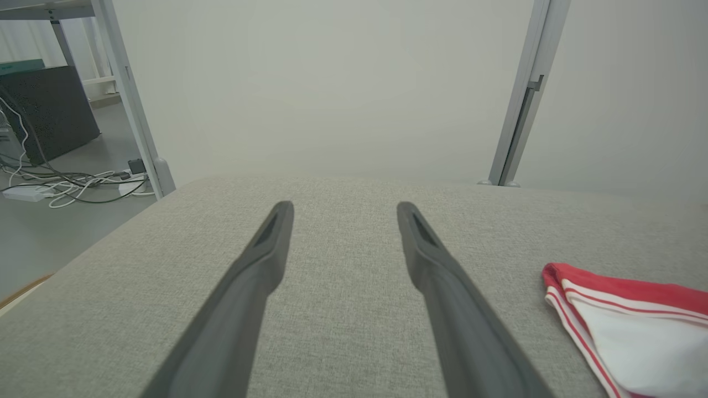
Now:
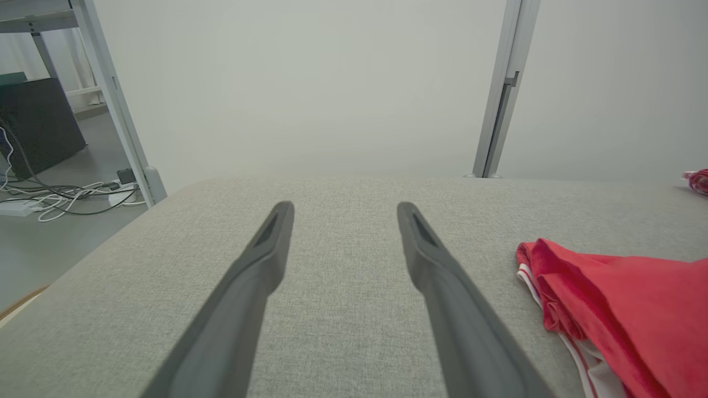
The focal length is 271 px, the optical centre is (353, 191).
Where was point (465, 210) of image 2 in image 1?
[484, 221]
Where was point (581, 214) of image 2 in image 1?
[610, 232]
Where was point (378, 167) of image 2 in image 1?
[389, 169]
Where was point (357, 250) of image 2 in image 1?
[368, 261]
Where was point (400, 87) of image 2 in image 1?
[417, 87]
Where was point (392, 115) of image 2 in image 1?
[408, 116]
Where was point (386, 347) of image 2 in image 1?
[397, 376]
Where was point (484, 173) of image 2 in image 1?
[501, 181]
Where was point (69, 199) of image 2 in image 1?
[80, 186]
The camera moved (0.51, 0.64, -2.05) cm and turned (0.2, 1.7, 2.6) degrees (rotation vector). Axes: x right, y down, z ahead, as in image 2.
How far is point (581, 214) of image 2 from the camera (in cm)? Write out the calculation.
Same point in image 1: (610, 232)
Lens distortion: too large to triangulate
Depth ≈ 33.1 cm
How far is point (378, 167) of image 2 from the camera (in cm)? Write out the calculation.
Same point in image 1: (389, 169)
Lens distortion: small
Corrected for the turn = (389, 169) rotated by (-0.2, -1.7, -2.6) degrees = (380, 169)
Shift in x = 380 - 378 = 2 px, too small to triangulate
Depth ≈ 77.8 cm
